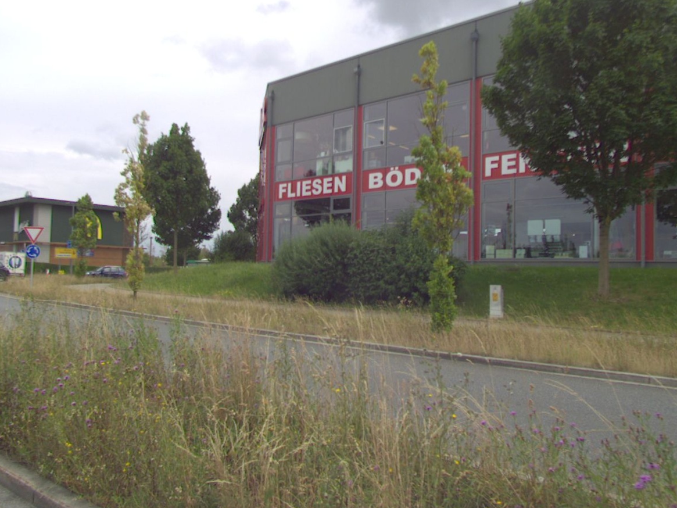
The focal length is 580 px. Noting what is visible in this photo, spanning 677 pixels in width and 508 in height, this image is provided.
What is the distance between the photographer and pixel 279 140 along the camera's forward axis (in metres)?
34.2

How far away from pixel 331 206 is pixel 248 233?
12.5 m

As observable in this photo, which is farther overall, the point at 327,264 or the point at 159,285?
the point at 159,285

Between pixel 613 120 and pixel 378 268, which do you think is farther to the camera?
pixel 378 268

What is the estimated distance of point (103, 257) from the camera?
250 ft

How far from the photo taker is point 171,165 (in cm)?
2923

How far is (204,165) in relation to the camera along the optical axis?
3153 cm

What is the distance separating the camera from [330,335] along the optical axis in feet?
39.3

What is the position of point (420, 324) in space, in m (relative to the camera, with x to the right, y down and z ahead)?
(1.76, 1.49, 12.80)

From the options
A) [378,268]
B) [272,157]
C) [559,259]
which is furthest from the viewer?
[272,157]

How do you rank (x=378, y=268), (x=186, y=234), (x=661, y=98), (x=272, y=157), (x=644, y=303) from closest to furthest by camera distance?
(x=661, y=98), (x=644, y=303), (x=378, y=268), (x=272, y=157), (x=186, y=234)

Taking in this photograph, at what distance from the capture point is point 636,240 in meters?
25.4

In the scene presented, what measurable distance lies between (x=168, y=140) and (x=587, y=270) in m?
20.6

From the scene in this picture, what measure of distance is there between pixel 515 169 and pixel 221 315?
15487mm

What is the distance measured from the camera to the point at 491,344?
30.6 feet

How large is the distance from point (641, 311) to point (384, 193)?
15.4 metres

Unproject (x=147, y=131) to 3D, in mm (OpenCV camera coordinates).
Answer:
(-6331, -3917, 18728)

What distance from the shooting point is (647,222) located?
70.5ft

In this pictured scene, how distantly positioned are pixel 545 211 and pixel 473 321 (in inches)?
703

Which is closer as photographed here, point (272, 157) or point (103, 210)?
point (272, 157)

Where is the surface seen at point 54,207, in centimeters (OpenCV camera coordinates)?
(-3539, -567, 6991)

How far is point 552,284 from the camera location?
61.7ft

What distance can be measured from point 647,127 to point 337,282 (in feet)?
32.0
